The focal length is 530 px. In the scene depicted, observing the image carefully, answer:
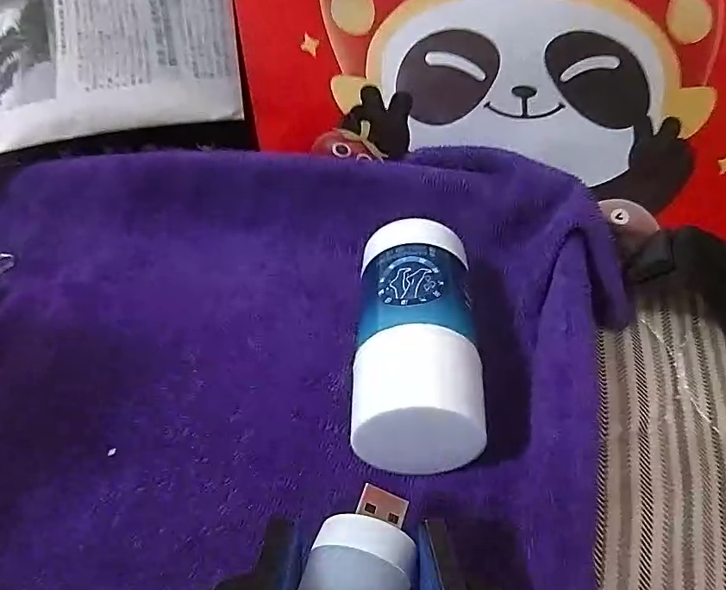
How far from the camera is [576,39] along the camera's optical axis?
0.162 meters

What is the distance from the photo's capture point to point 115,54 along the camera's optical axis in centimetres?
21.0

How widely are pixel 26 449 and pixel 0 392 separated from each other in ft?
0.114

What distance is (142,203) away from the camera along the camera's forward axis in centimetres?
22.4

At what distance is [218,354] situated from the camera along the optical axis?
6.91 inches

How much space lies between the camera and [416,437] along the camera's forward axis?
127mm

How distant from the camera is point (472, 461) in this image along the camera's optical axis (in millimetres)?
143

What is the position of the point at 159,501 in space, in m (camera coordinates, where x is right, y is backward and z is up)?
(-0.059, -0.136, -0.057)

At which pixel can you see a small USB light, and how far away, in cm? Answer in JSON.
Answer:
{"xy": [358, 567], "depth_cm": 9.6}

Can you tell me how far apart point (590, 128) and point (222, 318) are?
15.3 centimetres

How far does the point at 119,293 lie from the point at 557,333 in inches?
6.47

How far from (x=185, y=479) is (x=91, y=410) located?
47mm

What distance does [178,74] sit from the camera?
0.215 m

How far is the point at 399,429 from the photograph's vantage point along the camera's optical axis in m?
0.126

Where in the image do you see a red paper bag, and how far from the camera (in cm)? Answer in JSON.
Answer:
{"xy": [537, 13], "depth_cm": 16.0}

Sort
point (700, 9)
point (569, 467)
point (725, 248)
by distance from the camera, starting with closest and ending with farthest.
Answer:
1. point (569, 467)
2. point (700, 9)
3. point (725, 248)

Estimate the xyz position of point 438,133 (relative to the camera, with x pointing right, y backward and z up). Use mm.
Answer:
(29, -200, 63)

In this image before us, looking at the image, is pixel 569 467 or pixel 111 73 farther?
pixel 111 73

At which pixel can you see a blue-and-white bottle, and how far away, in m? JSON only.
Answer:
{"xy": [418, 354], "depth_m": 0.130}

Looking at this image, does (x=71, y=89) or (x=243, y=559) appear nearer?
(x=243, y=559)
